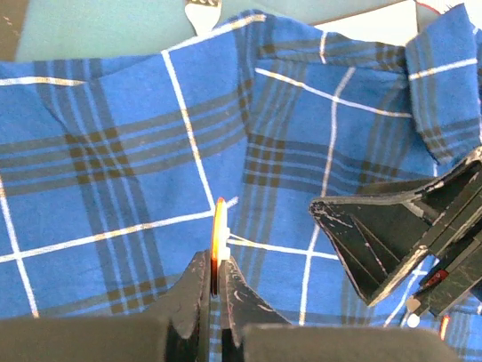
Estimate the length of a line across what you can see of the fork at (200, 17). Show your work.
Real size ≈ 2.4 cm
Opposite edges: (188, 17), (219, 17)
Size in the image = 219 - 188 = 31 px
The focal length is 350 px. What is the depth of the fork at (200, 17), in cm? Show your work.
Distance from the camera = focal length * real size / size in the image = 350 * 2.4 / 31 = 27.1 cm
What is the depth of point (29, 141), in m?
0.213
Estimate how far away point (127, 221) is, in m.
0.229
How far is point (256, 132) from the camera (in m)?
0.256
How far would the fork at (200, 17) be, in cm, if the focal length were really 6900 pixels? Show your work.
Distance from the camera = focal length * real size / size in the image = 6900 * 2.4 / 31 = 534.2 cm
